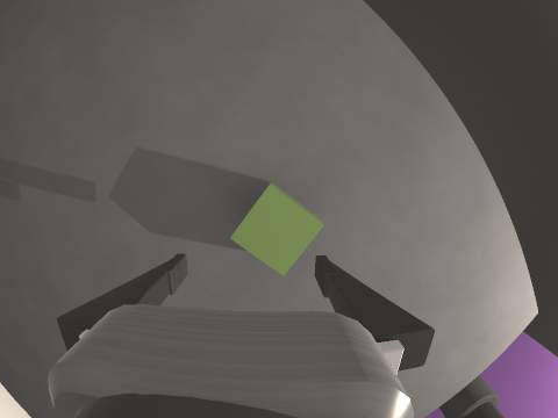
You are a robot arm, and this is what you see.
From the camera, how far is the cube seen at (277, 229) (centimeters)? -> That's 19.4 centimeters.
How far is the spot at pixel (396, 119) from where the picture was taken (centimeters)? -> The depth is 23.1 centimeters.
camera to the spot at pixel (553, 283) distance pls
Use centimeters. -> Looks like 108.7 centimeters.
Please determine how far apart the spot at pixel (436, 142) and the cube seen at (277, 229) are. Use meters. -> They're about 0.178 meters apart.
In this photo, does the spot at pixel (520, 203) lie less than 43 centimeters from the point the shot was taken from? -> Nope
